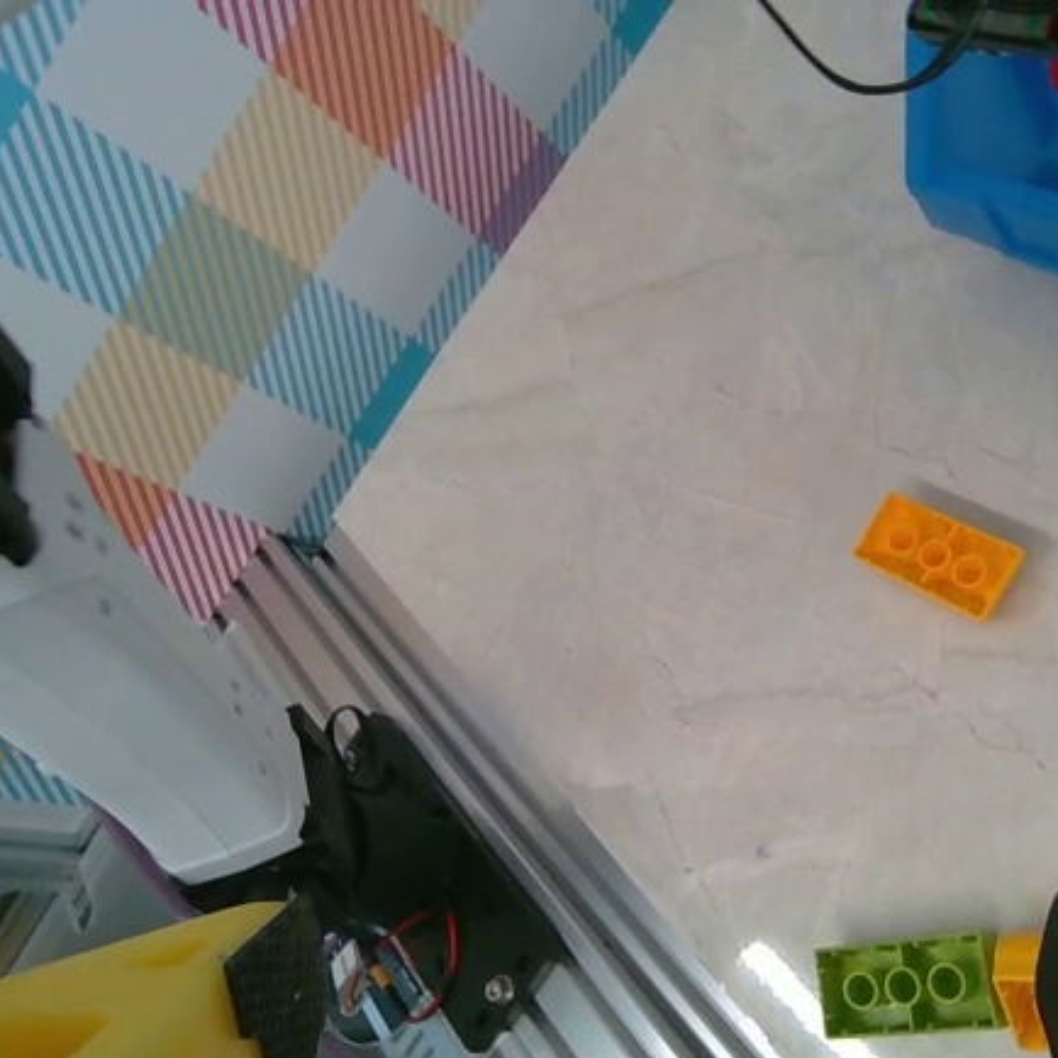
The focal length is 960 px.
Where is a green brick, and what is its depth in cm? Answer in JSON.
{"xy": [927, 986], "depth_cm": 33.8}
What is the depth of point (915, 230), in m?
0.459
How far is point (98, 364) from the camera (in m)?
0.574
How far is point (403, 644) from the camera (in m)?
0.582
